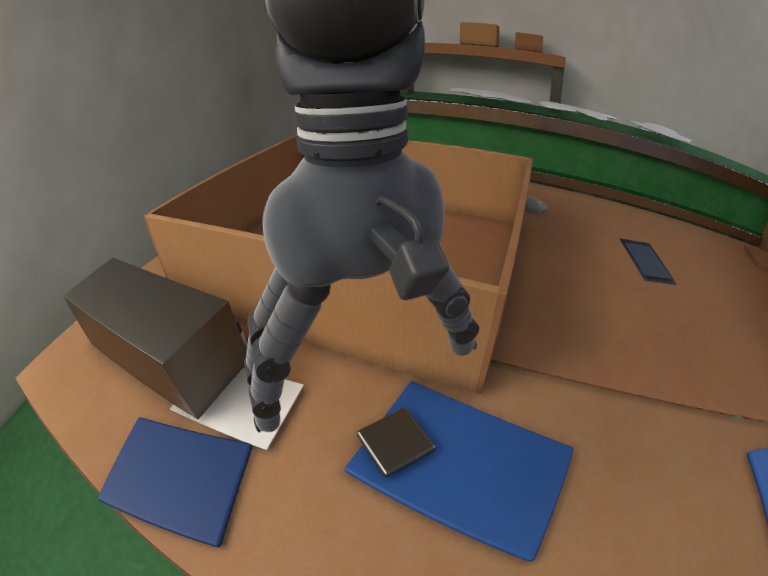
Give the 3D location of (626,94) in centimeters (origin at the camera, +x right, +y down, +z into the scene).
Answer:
(140.2, -111.9, 162.0)

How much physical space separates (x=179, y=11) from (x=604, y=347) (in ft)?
9.106

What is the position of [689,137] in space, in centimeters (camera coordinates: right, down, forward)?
(182.9, -90.1, 155.9)

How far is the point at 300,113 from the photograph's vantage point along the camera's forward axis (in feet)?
0.541

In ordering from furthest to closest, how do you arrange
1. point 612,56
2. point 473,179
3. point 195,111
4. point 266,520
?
1. point 195,111
2. point 612,56
3. point 473,179
4. point 266,520

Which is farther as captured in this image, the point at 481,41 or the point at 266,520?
the point at 481,41

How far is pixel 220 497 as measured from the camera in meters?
0.441

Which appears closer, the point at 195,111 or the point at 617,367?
the point at 617,367

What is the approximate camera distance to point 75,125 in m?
1.355

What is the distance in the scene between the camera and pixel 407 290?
0.158 metres

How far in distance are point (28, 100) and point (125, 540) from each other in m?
2.011

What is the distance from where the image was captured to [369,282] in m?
0.555

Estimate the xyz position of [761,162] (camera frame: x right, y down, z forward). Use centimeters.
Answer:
(236.5, -78.6, 135.7)

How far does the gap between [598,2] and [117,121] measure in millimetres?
2799

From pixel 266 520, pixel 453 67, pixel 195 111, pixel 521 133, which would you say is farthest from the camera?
pixel 195 111

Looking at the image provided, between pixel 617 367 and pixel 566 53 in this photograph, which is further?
pixel 566 53

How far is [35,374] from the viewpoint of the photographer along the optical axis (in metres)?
0.601

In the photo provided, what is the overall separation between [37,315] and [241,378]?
178.4 centimetres

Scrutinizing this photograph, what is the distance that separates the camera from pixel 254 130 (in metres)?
2.720

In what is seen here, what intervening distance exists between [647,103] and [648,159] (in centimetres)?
79.7

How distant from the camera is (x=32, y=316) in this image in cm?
135.4

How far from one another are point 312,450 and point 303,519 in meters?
0.114

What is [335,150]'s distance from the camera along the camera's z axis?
166mm
